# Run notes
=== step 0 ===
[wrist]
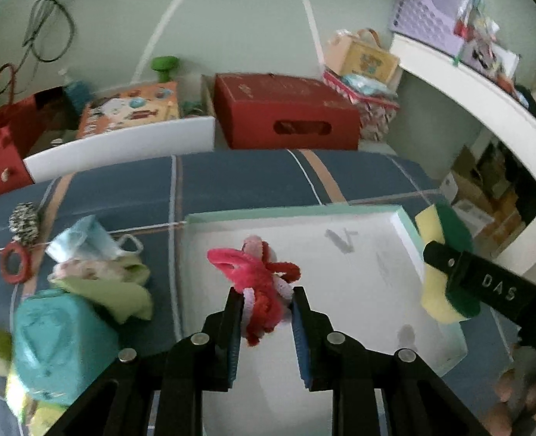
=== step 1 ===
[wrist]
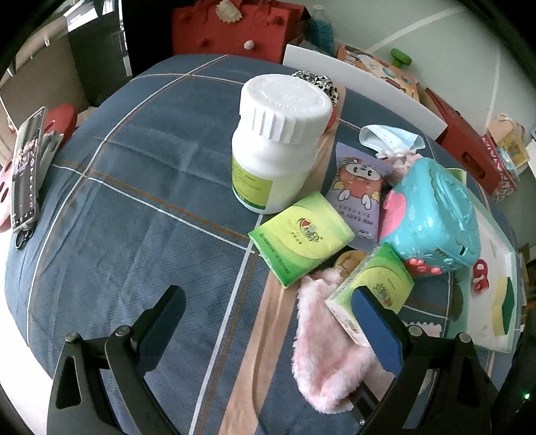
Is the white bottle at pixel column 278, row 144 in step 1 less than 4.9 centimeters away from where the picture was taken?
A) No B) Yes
A
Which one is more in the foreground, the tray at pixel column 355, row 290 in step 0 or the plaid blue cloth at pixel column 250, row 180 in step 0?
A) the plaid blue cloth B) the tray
B
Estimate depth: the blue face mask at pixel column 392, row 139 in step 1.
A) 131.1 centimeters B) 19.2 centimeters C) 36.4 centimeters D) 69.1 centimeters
B
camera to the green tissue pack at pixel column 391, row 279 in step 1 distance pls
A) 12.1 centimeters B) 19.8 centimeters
A
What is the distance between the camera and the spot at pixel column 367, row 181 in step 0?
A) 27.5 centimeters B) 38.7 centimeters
B
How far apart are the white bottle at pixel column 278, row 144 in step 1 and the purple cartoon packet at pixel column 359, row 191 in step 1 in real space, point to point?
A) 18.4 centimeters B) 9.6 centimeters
B
